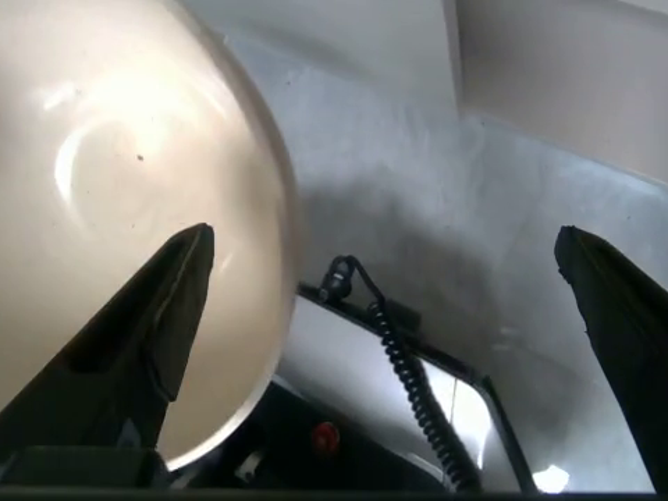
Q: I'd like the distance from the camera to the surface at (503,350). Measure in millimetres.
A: 617
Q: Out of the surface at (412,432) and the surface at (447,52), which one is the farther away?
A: surface at (412,432)
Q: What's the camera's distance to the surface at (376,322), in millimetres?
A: 433
